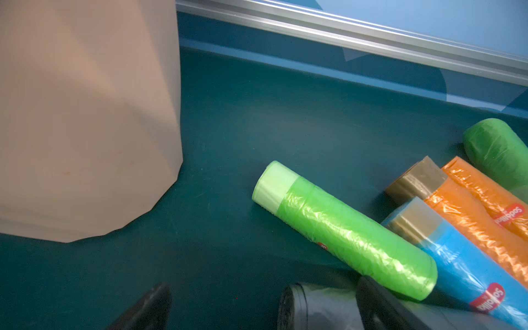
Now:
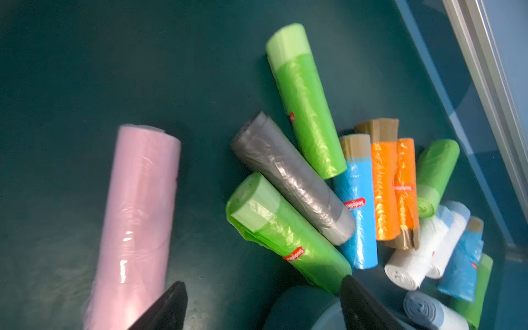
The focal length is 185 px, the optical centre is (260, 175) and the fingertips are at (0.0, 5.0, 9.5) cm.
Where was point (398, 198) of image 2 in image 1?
[519, 232]
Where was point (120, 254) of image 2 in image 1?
out of view
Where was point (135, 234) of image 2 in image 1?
out of view
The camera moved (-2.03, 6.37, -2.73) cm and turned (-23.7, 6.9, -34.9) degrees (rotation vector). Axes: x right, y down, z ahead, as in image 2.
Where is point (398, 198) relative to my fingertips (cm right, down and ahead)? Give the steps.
In image 1: (519, 232)
Lens distortion: small
With the camera's turn undone = (519, 232) rotated by (23.7, -6.9, 34.9) degrees = (395, 252)
Disparity in y = 252 - 198 = 54 px
Pixels from centre = 252 - 175 = 77 px
Depth = (focal length · move down - pixels from centre · move ahead) / disparity = (185 · 6.37 - 77 · (-2.73)) / 54 = (1178.45 - (-210.21)) / 54 = 1388.66 / 54 = 25.7 cm
Right of the camera ≈ 19.2 cm
Down from the camera ≈ 2.9 cm
From the fingertips = (right, down, depth) - fingertips = (19.2, 2.9, 25.7) - (0.0, 5.0, 9.5) = (19.2, -2.1, 16.2) cm
Between the fingers? no
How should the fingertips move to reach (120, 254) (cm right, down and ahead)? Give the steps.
In image 1: out of view, so can't triangulate
Estimated depth ≈ 11.4 cm
Right of the camera ≈ -8.7 cm
Down from the camera ≈ 4.5 cm
From the fingertips = (right, down, depth) - fingertips = (-8.7, 4.5, 11.4) - (0.0, 5.0, 9.5) = (-8.7, -0.5, 1.9) cm
Between the fingers? no
